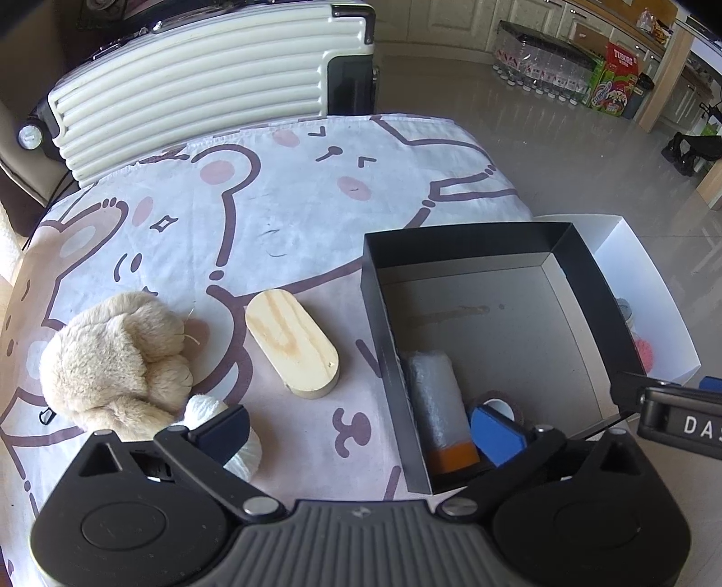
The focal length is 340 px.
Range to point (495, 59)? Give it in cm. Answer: Around 95.2 cm
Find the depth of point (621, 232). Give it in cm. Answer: Around 46.9 cm
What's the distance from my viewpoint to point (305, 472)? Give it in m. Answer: Around 0.225 m
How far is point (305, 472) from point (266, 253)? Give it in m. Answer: Around 0.199 m
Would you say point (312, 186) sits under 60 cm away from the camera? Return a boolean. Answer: True
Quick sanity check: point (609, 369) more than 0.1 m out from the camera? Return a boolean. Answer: True
